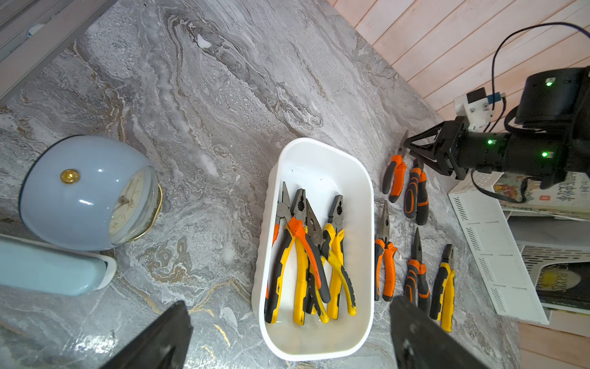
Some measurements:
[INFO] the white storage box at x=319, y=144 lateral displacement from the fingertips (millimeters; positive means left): -41
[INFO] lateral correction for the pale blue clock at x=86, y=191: left
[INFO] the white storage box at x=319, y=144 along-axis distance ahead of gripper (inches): 8.6
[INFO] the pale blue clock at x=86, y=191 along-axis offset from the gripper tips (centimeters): 6.3
